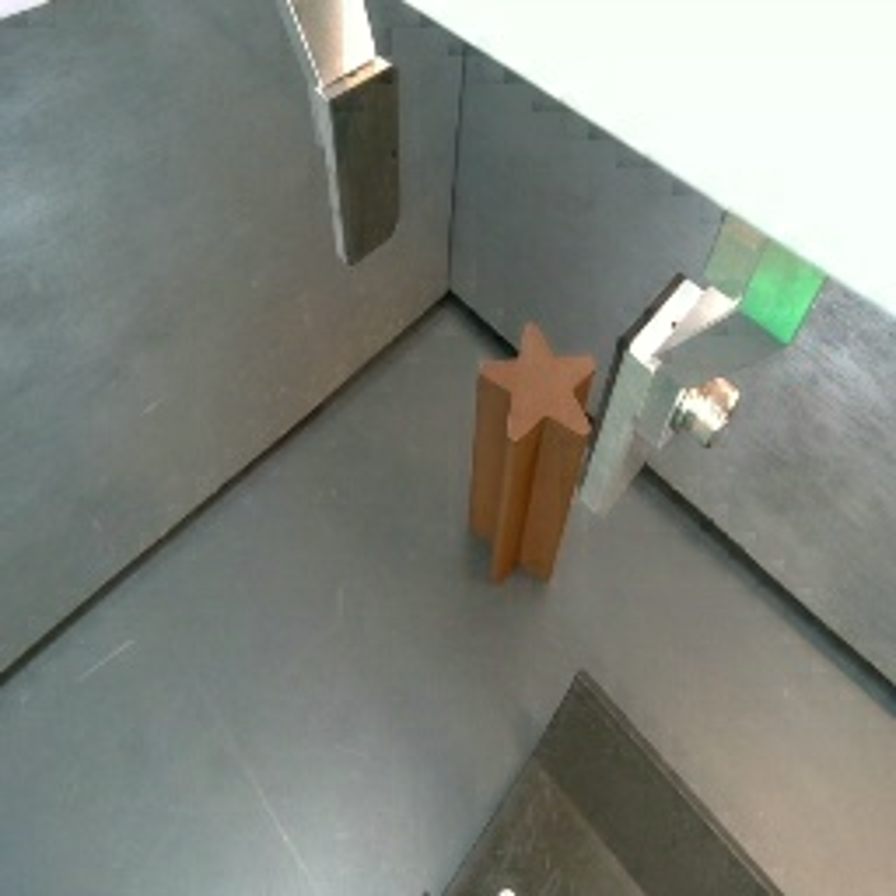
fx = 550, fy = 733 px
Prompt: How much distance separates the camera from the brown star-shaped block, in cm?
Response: 23.6 cm

